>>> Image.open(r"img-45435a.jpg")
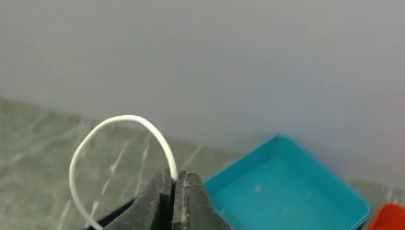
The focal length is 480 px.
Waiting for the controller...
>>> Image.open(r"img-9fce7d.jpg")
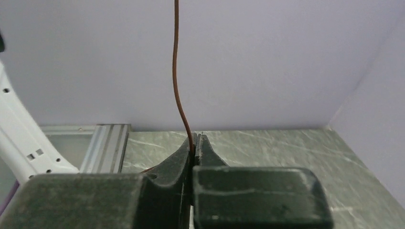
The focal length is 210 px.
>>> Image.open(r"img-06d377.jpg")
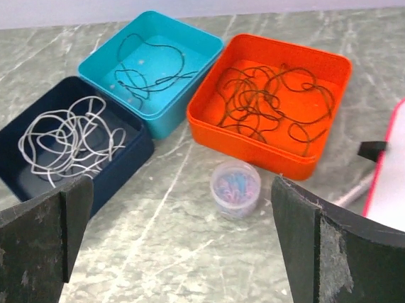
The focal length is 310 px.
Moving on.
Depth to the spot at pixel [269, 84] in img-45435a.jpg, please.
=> 691 millimeters
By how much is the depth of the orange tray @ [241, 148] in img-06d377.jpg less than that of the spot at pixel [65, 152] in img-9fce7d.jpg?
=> 122 millimeters
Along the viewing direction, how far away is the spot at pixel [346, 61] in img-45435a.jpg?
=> 632 millimeters
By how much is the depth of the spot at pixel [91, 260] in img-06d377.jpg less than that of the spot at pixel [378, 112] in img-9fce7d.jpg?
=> 204 millimeters
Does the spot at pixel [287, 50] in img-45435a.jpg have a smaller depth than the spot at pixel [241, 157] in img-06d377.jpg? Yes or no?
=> No
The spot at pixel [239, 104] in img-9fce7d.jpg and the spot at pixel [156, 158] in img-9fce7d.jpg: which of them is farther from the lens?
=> The spot at pixel [239, 104] in img-9fce7d.jpg
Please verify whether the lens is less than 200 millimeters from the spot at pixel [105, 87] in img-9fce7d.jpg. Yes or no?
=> No
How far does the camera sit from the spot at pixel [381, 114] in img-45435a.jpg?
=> 675 millimeters
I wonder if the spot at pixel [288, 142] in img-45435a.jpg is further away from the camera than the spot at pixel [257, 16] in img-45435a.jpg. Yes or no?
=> Yes
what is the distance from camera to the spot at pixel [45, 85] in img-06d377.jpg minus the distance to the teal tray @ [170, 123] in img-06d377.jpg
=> 104 millimeters
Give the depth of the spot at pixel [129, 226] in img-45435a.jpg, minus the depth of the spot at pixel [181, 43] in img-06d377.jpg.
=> -473 millimeters
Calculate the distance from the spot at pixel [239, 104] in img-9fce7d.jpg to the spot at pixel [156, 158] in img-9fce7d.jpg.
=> 291 millimeters
